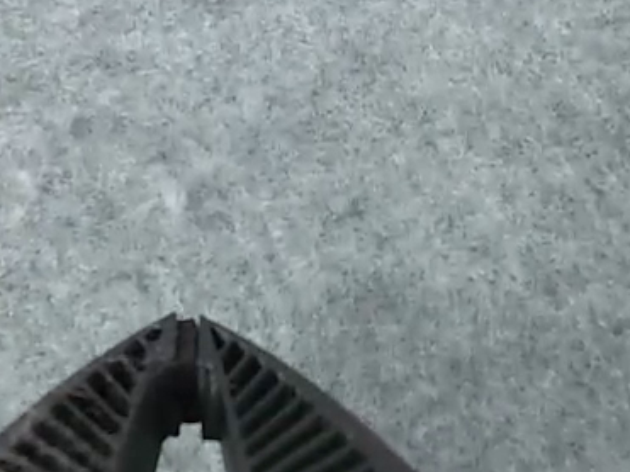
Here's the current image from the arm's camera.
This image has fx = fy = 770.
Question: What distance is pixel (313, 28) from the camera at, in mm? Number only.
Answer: 221

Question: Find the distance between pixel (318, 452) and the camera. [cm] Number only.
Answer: 10.0

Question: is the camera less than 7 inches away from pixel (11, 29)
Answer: nope

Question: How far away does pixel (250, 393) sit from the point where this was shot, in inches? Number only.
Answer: 4.4

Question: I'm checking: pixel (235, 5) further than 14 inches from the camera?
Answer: nope

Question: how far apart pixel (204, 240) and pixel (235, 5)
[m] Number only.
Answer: 0.074

